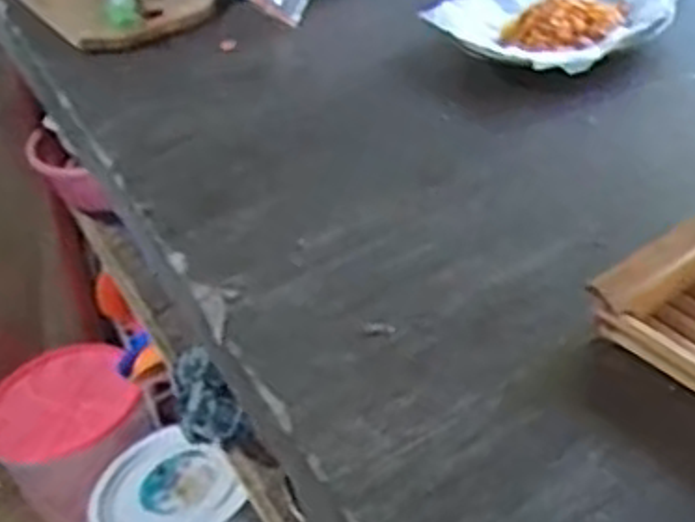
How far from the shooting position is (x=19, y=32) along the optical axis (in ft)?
3.772

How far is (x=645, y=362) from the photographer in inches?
21.27

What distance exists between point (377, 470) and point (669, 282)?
0.187 meters

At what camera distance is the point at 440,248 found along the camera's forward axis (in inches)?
26.08

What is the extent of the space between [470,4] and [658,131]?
273mm

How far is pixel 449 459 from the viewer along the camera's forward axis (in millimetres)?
526

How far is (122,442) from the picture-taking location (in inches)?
70.88

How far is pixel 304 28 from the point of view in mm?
990

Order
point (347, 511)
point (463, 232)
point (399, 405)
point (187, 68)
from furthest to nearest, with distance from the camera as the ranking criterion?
point (187, 68), point (463, 232), point (399, 405), point (347, 511)

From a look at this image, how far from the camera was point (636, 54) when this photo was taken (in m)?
0.798

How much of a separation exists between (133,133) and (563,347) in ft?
1.486

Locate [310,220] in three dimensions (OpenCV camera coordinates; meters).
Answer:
(-0.025, -0.028, 0.726)

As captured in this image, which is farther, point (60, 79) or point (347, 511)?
point (60, 79)

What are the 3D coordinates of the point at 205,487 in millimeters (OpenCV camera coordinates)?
(-196, 319, 1549)

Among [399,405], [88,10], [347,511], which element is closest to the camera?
[347,511]

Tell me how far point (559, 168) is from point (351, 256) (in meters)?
0.155

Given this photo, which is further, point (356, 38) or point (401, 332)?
point (356, 38)

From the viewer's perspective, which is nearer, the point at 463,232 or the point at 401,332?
the point at 401,332

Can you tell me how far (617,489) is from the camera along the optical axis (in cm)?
48.2

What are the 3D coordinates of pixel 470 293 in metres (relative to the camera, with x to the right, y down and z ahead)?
(0.074, 0.020, 0.625)

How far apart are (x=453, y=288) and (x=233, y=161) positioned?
0.262m

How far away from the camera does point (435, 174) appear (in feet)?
2.430

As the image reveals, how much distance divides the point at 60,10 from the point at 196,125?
295 millimetres
